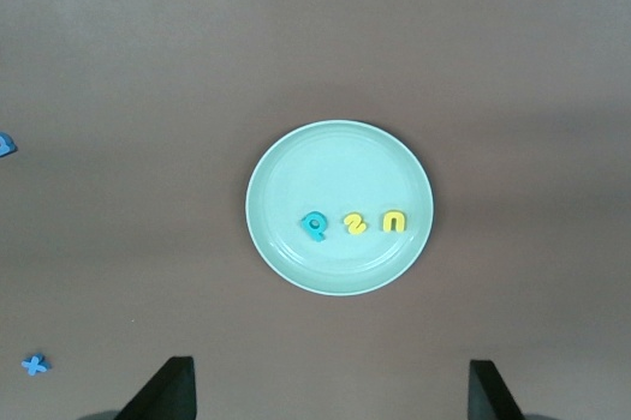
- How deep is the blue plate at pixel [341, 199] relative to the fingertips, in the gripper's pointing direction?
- The blue plate is 35.3cm ahead.
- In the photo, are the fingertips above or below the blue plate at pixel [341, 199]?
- In the photo, the fingertips are below the blue plate at pixel [341, 199].
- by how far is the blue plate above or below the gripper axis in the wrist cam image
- About 2.0cm up.
